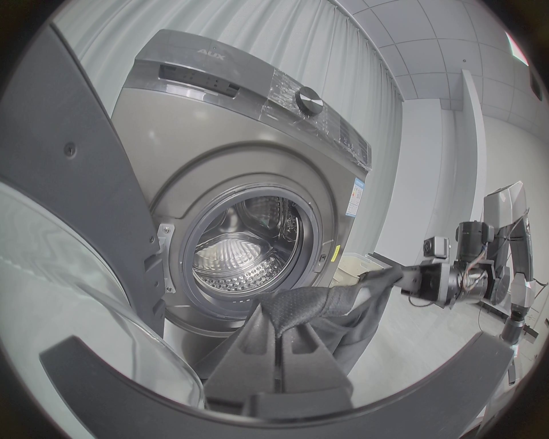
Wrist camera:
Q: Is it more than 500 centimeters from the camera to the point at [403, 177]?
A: no
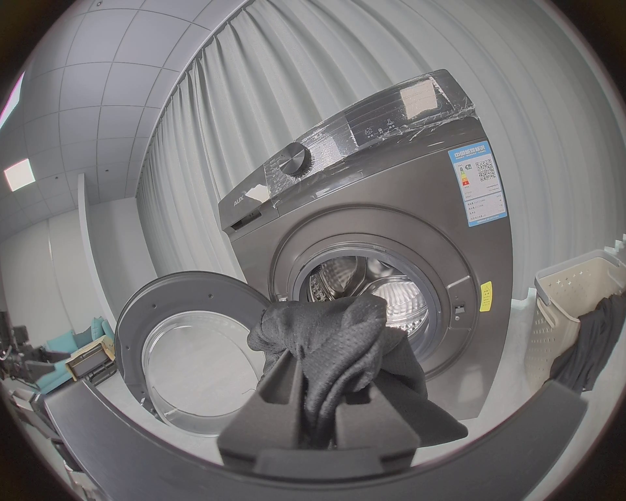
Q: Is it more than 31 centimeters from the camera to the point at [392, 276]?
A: yes
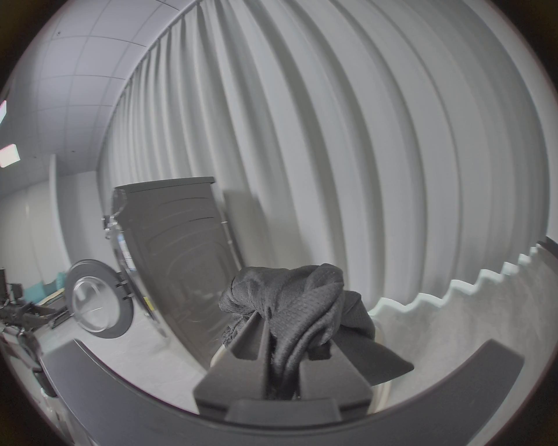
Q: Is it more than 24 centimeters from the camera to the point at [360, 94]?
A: yes
